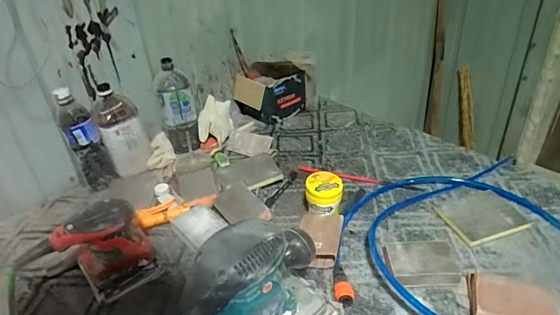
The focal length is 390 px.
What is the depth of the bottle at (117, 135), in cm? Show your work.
Edge pixels: (101, 82), (140, 173)
Actual size ≈ 20.9 cm
Size in pixels = √((140 - 101)² + (173 - 82)²) = 99 px
Depth = focal length × actual size / size in pixels = 390 × 20.9 / 99 = 82.3 cm
